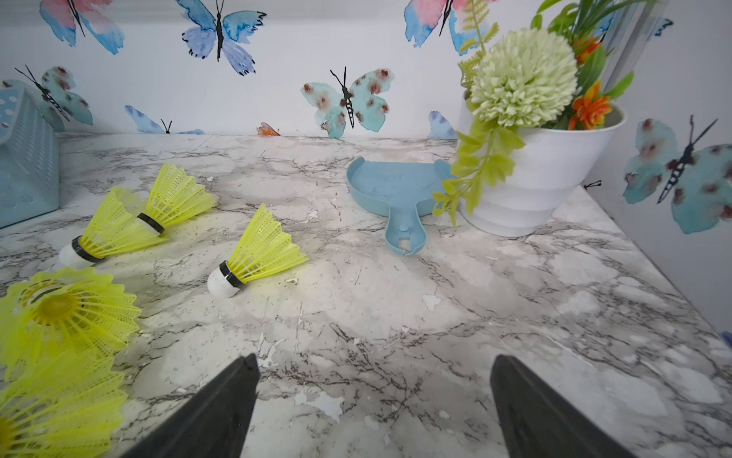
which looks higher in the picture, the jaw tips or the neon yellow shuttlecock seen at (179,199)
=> The neon yellow shuttlecock seen at (179,199) is higher in the picture.
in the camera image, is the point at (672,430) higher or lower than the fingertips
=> In the camera image, the point at (672,430) appears lower than the fingertips.
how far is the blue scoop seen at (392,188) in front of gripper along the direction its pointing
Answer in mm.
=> To be level with the blue scoop seen at (392,188), the gripper must still advance 261 mm.
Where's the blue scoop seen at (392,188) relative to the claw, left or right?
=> Aligning the TCP with the blue scoop seen at (392,188) requires a shift to the right.
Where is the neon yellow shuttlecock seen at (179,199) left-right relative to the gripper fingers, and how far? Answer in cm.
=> With respect to the gripper tips, the lateral displacement of the neon yellow shuttlecock seen at (179,199) is 20 cm to the left.
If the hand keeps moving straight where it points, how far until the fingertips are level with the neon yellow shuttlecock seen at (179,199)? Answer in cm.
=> Along where the gripper points, the separation between its tips and the neon yellow shuttlecock seen at (179,199) is 19 cm.
